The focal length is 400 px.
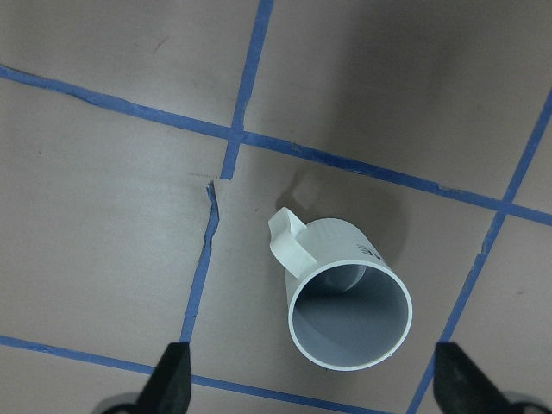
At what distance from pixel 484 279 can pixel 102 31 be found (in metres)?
0.36

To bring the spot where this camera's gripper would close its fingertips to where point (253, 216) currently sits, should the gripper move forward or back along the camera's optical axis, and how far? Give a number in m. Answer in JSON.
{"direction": "forward", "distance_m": 0.157}

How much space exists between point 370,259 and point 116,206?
0.637ft

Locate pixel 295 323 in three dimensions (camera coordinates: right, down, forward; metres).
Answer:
(0.012, 0.081, 0.284)

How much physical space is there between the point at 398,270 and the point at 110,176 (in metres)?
0.24

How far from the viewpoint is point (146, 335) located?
0.35 m

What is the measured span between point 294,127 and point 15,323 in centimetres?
28.5

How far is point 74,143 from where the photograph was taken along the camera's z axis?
0.954ft

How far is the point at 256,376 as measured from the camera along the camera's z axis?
370 mm

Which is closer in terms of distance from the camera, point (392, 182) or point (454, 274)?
point (392, 182)

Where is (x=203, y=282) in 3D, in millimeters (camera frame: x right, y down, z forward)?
(-63, 62, 334)

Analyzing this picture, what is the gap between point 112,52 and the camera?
0.27 metres

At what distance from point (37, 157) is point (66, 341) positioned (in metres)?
0.16

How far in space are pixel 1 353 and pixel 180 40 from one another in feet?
1.00

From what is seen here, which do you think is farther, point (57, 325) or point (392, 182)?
point (57, 325)

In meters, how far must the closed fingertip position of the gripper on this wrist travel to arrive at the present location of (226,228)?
0.17

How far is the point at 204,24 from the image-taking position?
27.0 cm

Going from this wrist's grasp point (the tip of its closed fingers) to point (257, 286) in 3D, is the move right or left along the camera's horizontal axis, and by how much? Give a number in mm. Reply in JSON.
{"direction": "left", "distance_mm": 30}

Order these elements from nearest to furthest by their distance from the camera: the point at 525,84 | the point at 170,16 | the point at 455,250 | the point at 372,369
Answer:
the point at 170,16
the point at 525,84
the point at 455,250
the point at 372,369

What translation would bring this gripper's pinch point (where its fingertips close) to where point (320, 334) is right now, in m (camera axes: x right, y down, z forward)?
(0.018, 0.034, 0.129)

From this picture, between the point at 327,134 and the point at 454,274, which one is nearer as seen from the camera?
the point at 327,134

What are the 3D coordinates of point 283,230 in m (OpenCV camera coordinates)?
(0.003, 0.015, 0.276)

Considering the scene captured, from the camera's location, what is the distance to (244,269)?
33.2 centimetres

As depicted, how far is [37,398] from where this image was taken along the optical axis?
0.36 m

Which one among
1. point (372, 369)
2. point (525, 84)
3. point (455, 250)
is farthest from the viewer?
point (372, 369)

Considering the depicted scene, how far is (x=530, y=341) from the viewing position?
0.37m

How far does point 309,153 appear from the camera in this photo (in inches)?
11.94
